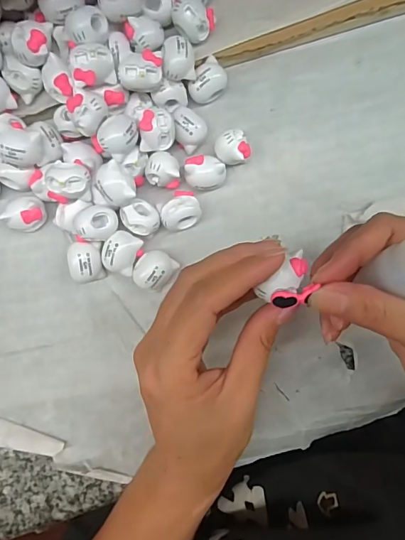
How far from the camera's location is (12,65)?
0.241 meters

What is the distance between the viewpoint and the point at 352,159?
271 millimetres

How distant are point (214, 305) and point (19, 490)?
190 mm

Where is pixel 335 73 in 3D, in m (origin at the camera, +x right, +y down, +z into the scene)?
(0.087, -0.129, 0.276)

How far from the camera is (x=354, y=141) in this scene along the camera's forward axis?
27.3 centimetres

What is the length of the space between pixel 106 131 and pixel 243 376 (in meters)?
0.154

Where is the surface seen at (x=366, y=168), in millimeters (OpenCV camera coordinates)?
(107, -66, 271)

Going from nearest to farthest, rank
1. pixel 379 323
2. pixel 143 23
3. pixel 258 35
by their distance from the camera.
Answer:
pixel 379 323
pixel 143 23
pixel 258 35

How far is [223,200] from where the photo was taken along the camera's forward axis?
26.9 centimetres

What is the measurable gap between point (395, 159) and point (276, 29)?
0.113 meters

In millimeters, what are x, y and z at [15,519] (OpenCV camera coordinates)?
(-114, 151, 254)

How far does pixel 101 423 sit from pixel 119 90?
0.202 m

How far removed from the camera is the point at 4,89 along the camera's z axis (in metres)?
0.247

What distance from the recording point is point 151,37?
243mm

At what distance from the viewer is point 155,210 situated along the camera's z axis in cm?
25.6

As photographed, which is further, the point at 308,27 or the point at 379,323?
the point at 308,27

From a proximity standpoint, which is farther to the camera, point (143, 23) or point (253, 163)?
point (253, 163)

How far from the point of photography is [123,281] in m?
0.265

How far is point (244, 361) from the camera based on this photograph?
0.189m

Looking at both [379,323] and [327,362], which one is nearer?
[379,323]

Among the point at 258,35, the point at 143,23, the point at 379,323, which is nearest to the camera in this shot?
the point at 379,323

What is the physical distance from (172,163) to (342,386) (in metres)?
0.171

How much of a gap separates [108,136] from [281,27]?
0.434 feet
